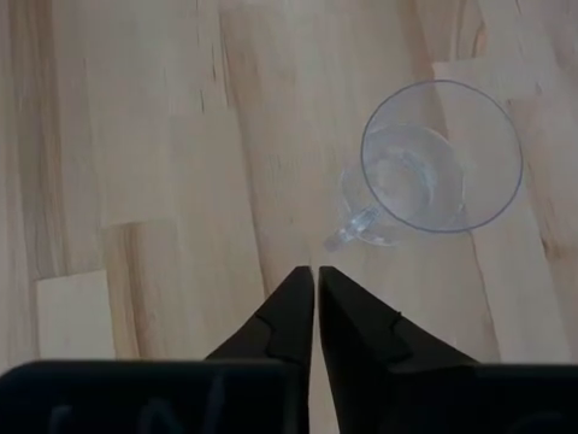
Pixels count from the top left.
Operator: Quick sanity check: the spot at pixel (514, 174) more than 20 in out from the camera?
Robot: No.
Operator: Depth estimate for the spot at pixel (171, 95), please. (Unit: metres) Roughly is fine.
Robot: Depth: 0.25 m.
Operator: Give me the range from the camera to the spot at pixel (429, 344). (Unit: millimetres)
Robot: About 64 mm from the camera.
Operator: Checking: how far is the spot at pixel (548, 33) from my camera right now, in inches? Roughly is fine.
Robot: It's about 11 in away.
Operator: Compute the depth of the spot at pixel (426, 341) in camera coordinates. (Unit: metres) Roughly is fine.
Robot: Looks like 0.06 m.
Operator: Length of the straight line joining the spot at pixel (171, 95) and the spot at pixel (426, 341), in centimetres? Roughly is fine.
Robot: About 24 cm apart.
